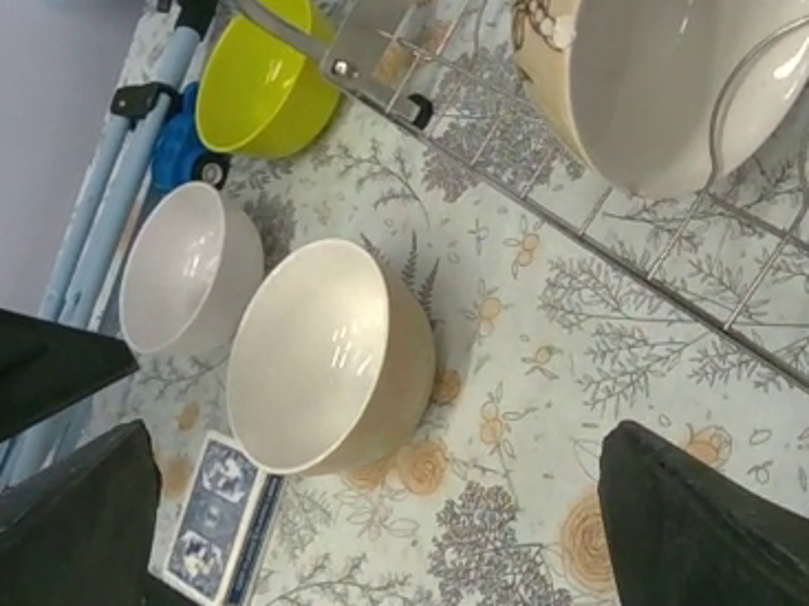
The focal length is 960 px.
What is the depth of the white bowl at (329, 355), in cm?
47.4
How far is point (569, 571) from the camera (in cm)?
38.5
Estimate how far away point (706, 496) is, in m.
0.106
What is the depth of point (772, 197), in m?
0.370
